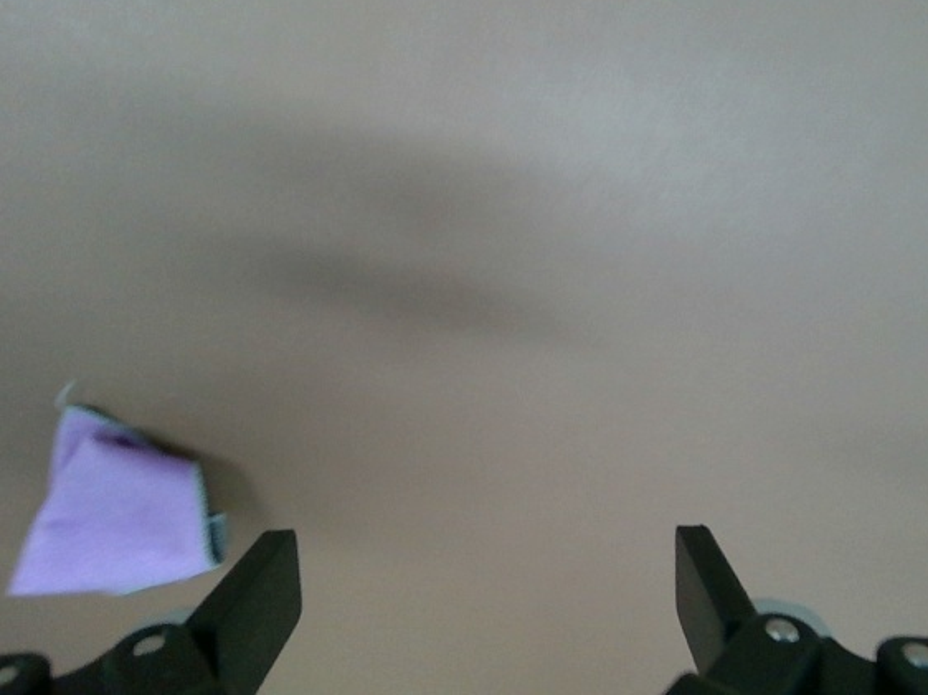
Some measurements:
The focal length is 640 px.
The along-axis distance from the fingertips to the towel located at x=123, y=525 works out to 0.271 meters.
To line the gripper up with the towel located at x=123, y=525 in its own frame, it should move 0.275 meters left and 0.130 meters down.
